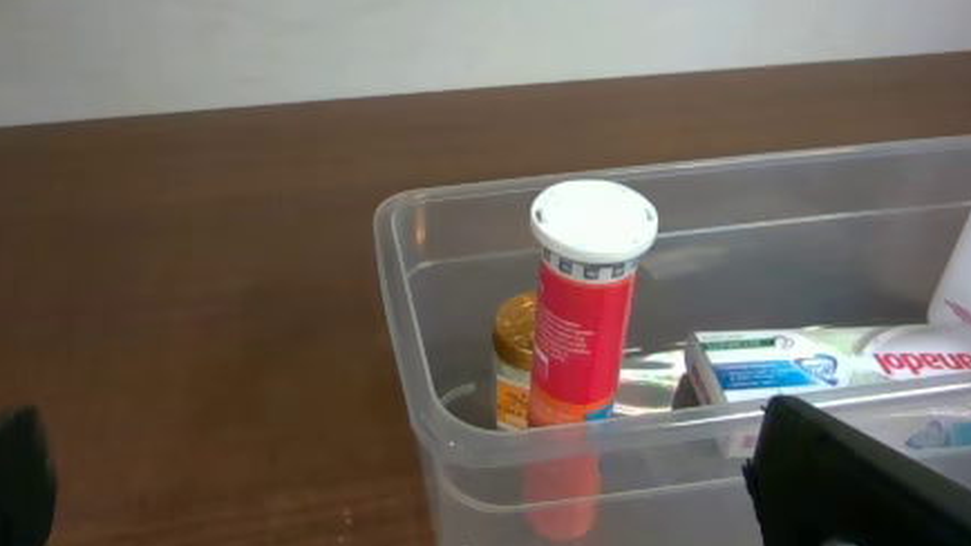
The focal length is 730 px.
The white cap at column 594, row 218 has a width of 3.4cm.
